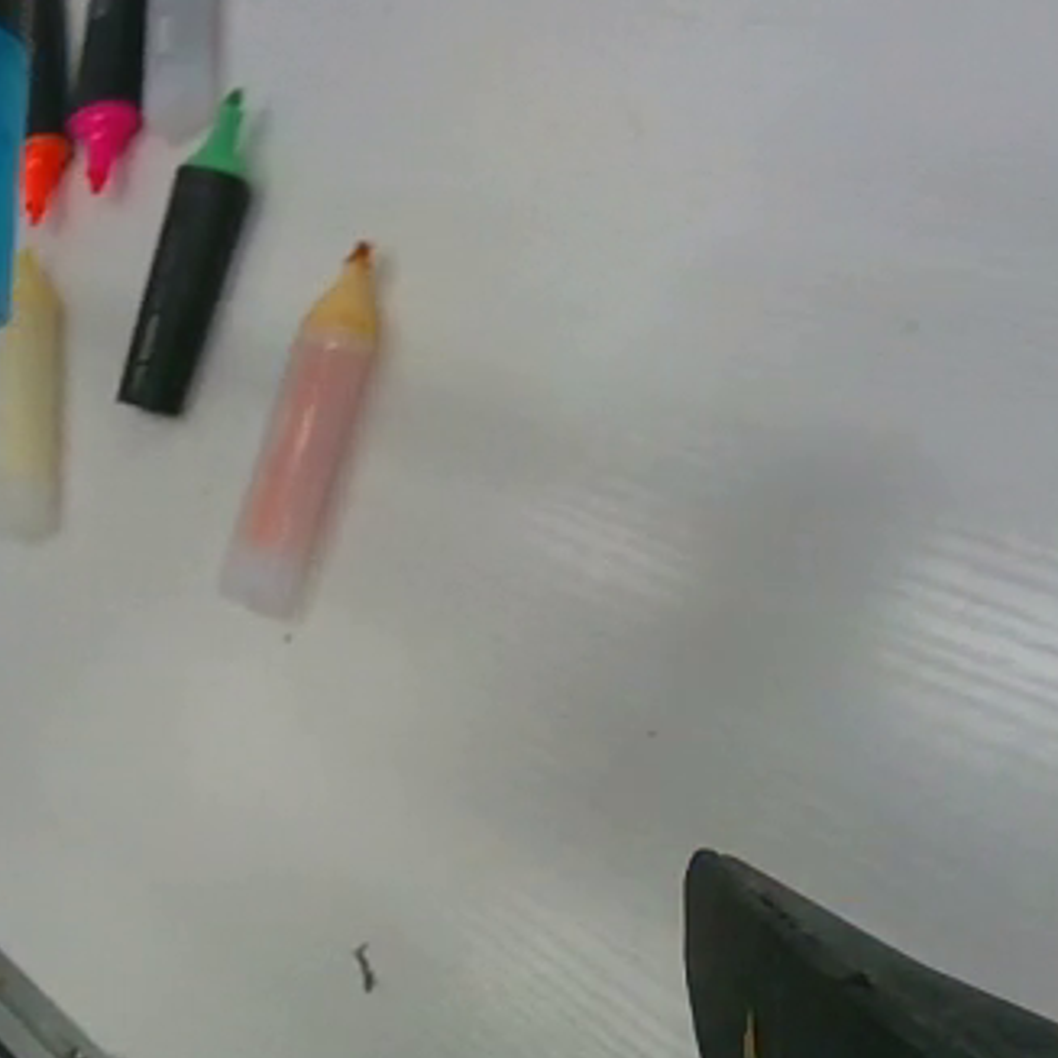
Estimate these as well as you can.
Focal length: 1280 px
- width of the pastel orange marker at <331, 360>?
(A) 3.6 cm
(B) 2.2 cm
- (B) 2.2 cm
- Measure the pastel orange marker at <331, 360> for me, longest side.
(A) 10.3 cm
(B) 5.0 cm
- (A) 10.3 cm
